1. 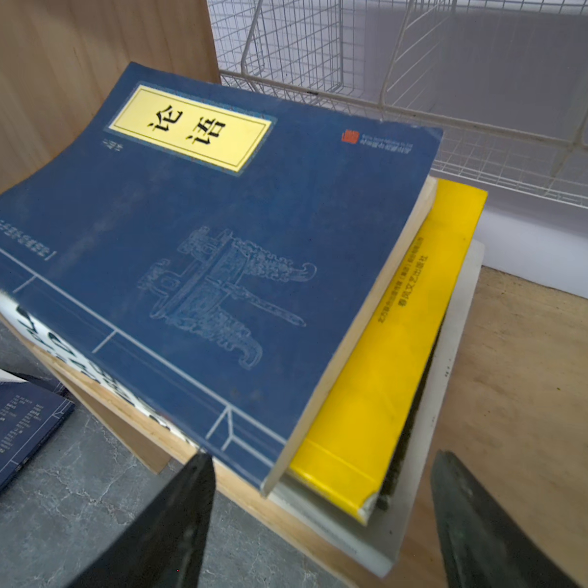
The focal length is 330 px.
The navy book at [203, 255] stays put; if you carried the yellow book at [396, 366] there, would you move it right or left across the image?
Left
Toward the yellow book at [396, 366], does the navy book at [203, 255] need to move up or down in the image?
Down
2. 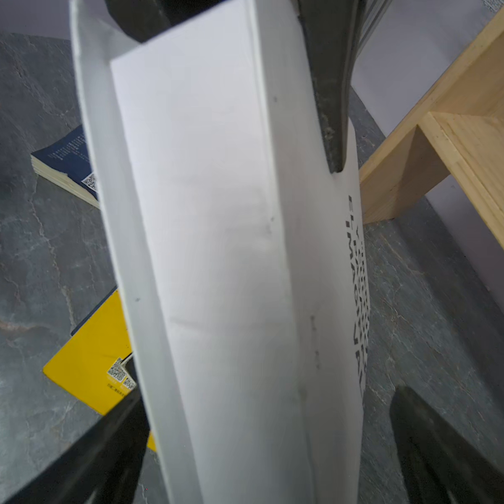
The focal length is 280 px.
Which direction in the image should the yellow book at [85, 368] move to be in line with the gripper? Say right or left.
Right
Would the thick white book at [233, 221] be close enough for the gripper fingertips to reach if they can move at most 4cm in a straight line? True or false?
False
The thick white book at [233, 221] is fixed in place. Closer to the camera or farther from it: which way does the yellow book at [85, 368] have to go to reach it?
Closer
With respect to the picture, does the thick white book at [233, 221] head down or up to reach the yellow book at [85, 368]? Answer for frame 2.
Down
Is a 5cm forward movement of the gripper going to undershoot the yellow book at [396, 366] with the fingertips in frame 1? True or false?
False
